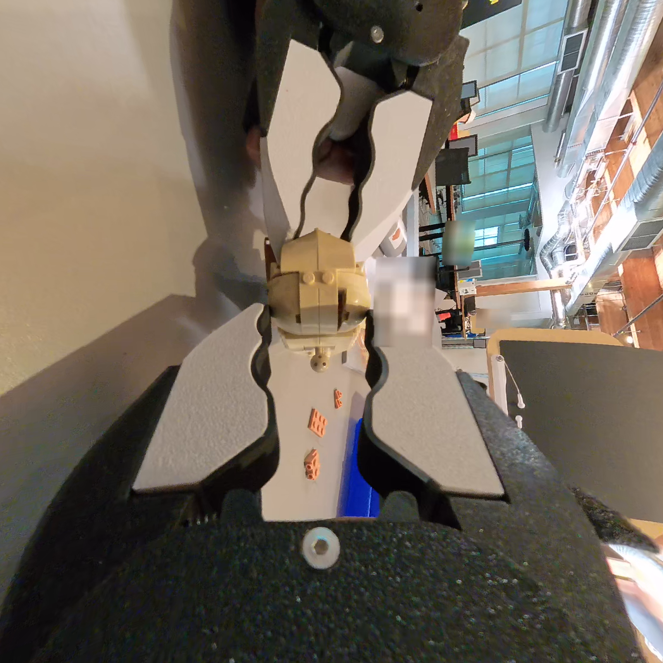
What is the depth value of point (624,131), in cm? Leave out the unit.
469.2
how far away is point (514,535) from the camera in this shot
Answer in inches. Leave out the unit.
2.2
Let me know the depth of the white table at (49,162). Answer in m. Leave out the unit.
0.098
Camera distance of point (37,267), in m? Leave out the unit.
0.094
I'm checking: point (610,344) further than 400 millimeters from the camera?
yes
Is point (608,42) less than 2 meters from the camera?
no
